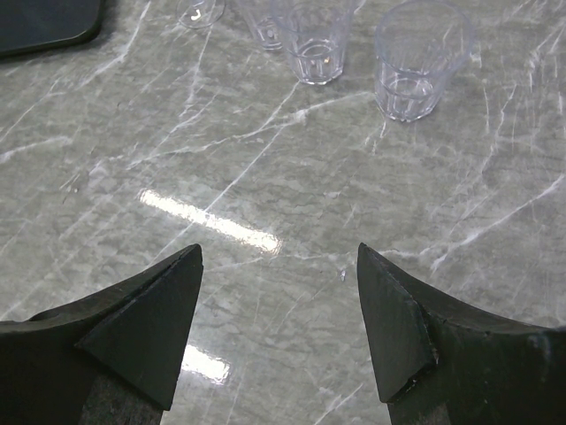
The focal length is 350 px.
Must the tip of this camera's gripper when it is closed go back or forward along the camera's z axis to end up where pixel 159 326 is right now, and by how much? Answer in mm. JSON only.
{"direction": "back", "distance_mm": 46}

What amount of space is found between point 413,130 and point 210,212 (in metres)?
0.237

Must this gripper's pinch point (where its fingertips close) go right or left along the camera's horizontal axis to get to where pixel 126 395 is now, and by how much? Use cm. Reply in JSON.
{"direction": "left", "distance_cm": 3.4}

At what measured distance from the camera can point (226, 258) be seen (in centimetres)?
36.5

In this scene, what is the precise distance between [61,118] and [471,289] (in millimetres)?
523

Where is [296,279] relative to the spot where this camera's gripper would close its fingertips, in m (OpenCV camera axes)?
(0.012, 0.050, 0.200)

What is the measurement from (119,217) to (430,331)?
0.394 metres

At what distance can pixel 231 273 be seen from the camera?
360 millimetres

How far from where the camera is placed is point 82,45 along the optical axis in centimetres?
48.0

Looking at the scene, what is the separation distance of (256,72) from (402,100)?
0.598 feet

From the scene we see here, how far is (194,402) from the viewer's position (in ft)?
1.083

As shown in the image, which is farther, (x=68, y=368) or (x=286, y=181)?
(x=286, y=181)

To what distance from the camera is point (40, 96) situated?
1.525 ft

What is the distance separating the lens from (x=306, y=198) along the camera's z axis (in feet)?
1.218

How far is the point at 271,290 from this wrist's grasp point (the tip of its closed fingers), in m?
0.210

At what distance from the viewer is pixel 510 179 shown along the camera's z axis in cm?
34.7

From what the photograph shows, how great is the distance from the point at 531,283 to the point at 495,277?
3.1cm

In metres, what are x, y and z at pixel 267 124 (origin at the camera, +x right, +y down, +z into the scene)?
(-0.026, -0.100, 0.403)

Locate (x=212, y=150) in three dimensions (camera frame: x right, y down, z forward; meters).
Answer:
(-0.089, -0.070, 0.404)

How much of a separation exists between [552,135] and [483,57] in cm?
11.4

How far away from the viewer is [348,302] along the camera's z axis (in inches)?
13.22

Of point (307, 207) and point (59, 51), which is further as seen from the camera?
point (59, 51)

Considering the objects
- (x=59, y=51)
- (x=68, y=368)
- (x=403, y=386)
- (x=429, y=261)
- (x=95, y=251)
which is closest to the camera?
(x=68, y=368)

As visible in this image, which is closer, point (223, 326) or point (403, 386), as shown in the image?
point (403, 386)

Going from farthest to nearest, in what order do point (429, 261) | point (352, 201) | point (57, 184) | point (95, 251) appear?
point (57, 184) → point (95, 251) → point (352, 201) → point (429, 261)

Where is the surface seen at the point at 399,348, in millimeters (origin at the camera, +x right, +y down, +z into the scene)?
(28, 35, 89)

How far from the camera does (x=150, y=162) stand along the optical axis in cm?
41.1
